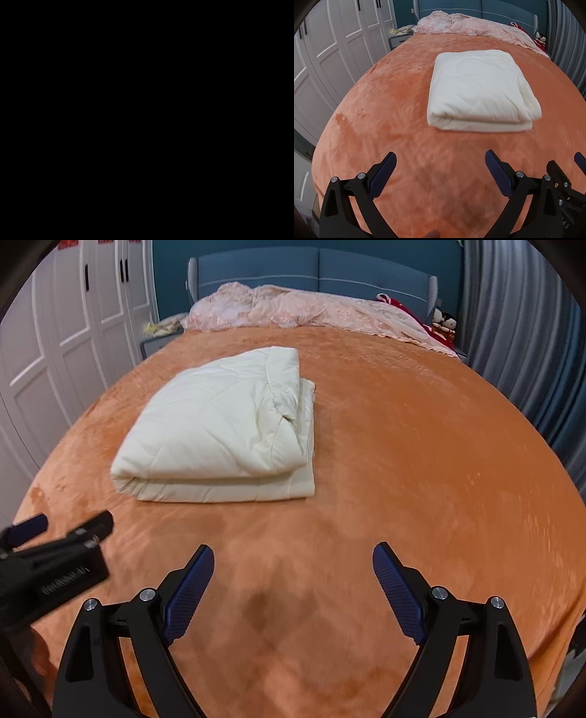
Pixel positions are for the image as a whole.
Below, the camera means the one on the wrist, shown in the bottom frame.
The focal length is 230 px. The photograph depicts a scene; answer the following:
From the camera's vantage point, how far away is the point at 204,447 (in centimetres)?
20.5

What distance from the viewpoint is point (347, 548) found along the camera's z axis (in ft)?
0.755

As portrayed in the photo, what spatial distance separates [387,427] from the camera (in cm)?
38.6

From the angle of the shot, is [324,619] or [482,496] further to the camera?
[482,496]

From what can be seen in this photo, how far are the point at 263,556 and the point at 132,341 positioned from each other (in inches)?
77.39

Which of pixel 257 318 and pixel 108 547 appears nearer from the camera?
pixel 108 547

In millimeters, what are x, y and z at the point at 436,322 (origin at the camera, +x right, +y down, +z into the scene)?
(1268, -1461, 1305)

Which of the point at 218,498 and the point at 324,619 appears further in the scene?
the point at 218,498

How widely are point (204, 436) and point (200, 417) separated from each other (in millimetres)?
27

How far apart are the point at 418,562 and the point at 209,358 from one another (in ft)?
2.605

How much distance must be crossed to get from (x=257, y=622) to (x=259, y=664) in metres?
0.041

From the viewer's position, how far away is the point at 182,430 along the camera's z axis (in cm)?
20.7

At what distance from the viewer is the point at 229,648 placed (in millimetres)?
159

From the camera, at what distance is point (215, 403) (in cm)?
22.5

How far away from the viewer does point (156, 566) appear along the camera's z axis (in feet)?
0.675

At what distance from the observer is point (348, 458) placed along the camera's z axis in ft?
1.063

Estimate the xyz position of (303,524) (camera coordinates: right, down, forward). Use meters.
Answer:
(0.010, 0.041, 0.250)

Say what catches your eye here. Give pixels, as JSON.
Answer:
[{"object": "pink lace bedspread", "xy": [311, 314]}, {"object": "grey curtain", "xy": [531, 350]}, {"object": "blue headboard", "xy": [315, 270]}]
